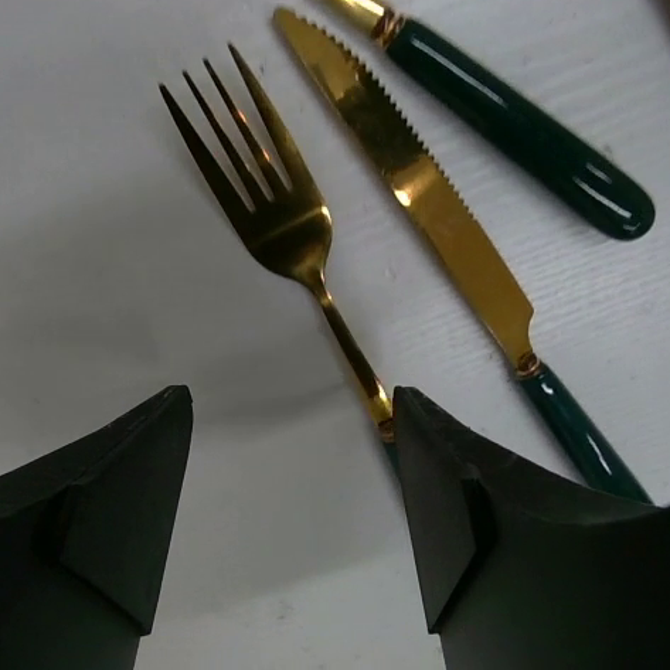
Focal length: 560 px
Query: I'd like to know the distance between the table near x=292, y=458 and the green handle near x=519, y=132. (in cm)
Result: 11.1 centimeters
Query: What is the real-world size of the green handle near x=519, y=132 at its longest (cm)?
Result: 8.2 centimeters
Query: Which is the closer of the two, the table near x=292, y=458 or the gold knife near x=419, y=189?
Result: The gold knife
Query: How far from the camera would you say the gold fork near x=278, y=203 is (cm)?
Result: 14.3 centimeters
